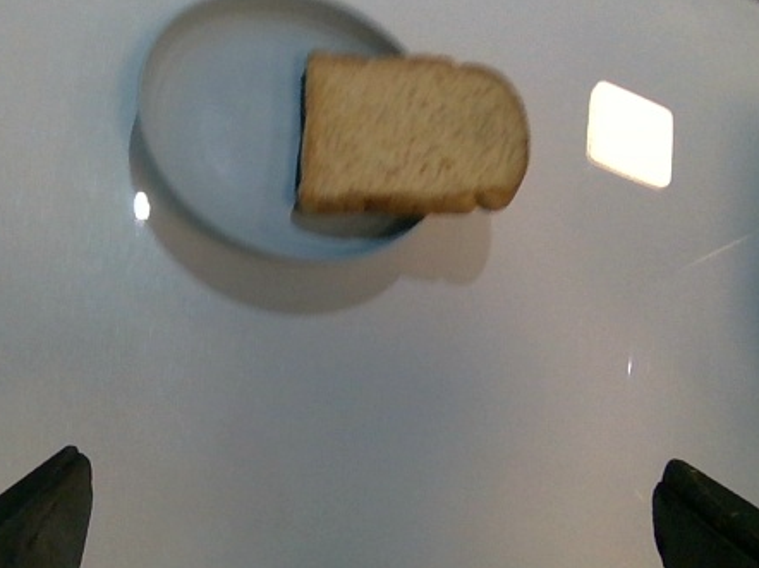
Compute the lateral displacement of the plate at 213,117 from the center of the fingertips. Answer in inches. Left 2.6 inches
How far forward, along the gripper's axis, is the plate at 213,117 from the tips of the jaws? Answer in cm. 35.2 centimeters
